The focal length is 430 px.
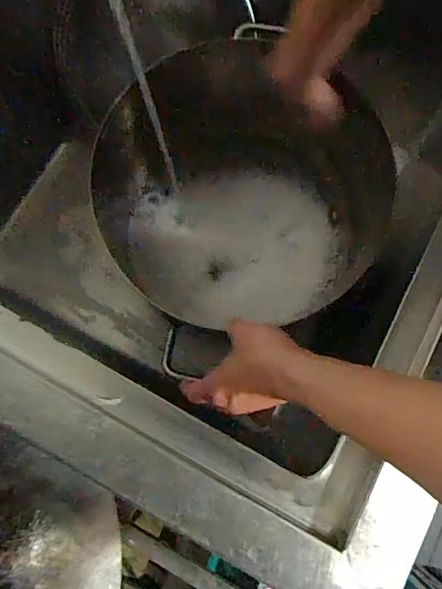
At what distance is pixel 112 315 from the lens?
0.633 m

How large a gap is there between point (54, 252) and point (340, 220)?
0.427 metres

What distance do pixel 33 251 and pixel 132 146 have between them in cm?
21.5

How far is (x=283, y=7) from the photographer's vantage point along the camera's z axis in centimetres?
58.6

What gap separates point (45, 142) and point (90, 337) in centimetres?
29.3

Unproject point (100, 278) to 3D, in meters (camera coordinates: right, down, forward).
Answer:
(-0.182, -0.024, 0.651)

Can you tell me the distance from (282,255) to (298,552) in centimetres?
40.6

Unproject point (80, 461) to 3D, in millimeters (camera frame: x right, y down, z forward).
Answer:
(-104, 123, 317)

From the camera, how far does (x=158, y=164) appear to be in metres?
0.643

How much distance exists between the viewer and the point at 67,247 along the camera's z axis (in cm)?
65.6

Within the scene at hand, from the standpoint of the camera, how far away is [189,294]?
2.036 ft

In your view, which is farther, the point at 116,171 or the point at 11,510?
the point at 116,171

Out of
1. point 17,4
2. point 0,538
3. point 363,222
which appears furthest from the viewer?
point 363,222

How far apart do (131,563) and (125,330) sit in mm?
291

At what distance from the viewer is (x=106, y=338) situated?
619mm

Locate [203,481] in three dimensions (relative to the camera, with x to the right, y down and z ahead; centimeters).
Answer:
(-1.3, 13.8, 32.0)

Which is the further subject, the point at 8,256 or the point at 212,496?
the point at 8,256

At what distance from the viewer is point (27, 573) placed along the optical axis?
364 millimetres

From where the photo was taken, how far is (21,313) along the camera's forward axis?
2.001 ft

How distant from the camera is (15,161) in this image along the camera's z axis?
625 millimetres

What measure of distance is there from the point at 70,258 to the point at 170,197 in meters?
0.178

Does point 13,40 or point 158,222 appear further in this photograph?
point 158,222

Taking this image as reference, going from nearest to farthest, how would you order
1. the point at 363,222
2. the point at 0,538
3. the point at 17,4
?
the point at 0,538 < the point at 17,4 < the point at 363,222
